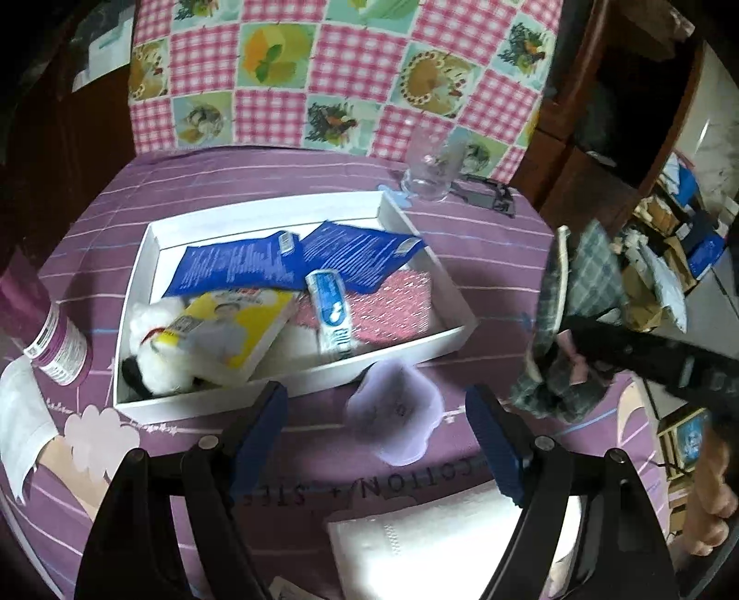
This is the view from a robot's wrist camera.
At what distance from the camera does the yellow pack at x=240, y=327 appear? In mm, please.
158 mm
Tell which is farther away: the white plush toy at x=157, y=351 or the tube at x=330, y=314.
The tube
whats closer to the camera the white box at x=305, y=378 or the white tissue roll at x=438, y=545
The white tissue roll
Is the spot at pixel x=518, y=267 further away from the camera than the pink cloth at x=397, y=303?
Yes
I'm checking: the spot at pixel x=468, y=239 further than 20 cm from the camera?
Yes
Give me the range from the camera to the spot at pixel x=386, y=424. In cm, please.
16.2 cm
